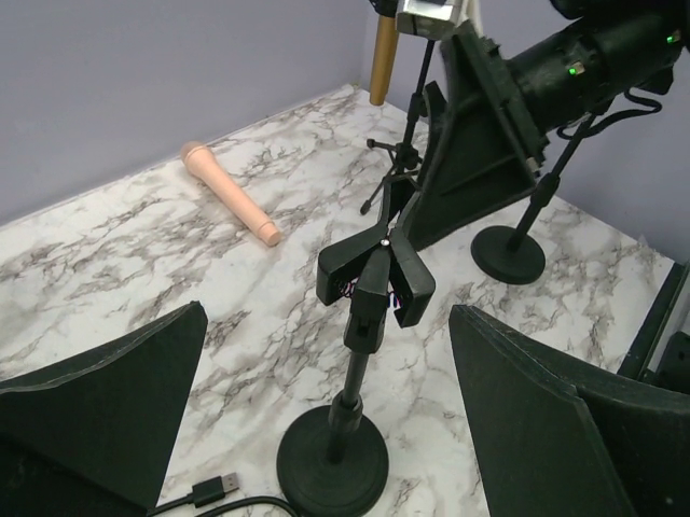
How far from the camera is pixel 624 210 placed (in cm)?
73.0

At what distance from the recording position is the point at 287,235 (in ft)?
2.019

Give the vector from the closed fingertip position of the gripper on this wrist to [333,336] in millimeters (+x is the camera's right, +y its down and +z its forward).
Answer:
(-11, 70, 363)

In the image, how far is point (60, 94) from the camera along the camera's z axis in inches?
21.20

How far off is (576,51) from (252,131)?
2.044 feet

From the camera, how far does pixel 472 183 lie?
0.831 ft

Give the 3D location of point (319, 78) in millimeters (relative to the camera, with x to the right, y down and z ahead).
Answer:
(-59, -387, 876)

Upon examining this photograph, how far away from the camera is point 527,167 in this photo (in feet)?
0.783

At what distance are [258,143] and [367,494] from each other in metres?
0.594

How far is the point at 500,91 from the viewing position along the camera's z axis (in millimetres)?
232

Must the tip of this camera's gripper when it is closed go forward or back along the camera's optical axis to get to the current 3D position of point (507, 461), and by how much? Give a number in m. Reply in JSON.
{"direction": "back", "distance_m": 0.050}

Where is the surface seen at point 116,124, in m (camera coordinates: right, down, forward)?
(-0.339, -0.205, 0.614)

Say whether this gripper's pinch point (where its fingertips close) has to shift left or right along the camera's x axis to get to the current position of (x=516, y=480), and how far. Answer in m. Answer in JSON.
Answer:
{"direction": "right", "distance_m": 0.044}

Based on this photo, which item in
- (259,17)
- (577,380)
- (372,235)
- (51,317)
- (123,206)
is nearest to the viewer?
(577,380)

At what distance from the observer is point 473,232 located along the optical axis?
26.26 inches

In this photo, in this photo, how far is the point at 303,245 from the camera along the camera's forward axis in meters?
0.606

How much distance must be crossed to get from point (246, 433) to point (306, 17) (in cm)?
70.4

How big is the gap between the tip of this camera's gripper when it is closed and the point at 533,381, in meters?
0.077

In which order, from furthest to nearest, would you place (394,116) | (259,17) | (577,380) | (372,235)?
(394,116) → (259,17) → (372,235) → (577,380)

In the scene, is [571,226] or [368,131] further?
[368,131]

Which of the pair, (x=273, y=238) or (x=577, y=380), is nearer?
(x=577, y=380)

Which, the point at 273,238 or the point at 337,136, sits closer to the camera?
the point at 273,238

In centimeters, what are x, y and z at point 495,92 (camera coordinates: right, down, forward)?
(8.1, -9.4, 23.0)

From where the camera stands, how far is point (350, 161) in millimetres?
753

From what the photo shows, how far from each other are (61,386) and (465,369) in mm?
106

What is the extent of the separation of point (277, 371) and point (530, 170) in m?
0.346

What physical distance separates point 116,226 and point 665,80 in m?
0.625
